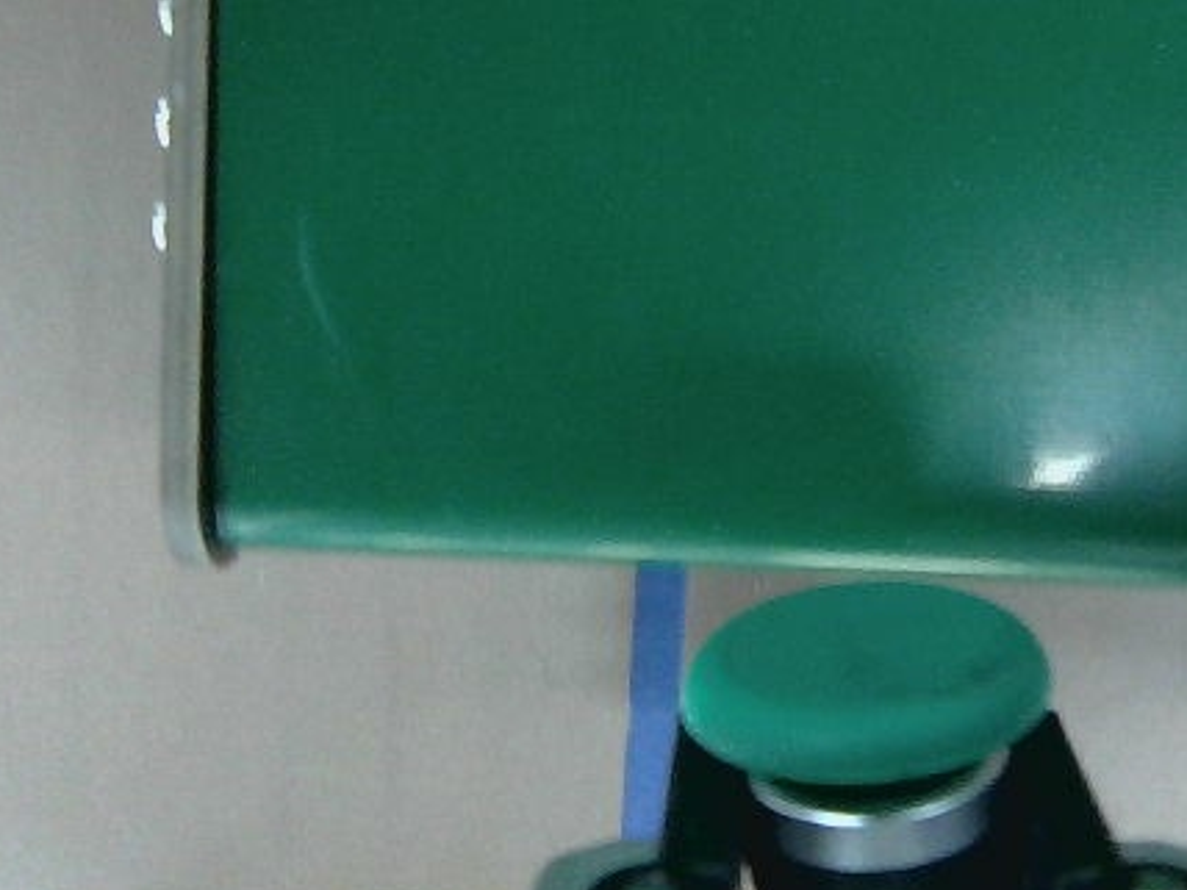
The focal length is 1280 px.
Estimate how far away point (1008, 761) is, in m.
0.14
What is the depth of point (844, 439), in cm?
17.9
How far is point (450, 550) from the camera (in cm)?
17.8
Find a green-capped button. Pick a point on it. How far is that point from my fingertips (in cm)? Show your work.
Where the fingertips would meet: at (880, 773), depth ≈ 16.0 cm
Green-capped button: at (838, 683), depth ≈ 14.1 cm
Ahead = object depth - fingertip depth = 14.1 - 16.0 = -1.9 cm
Right of the fingertips ≈ -0.6 cm
Down from the fingertips ≈ -1.7 cm
Distance = sqrt(ahead^2 + right^2 + down^2) = sqrt((-1.9)^2 + (-0.6)^2 + (-1.7)^2) = 2.6 cm
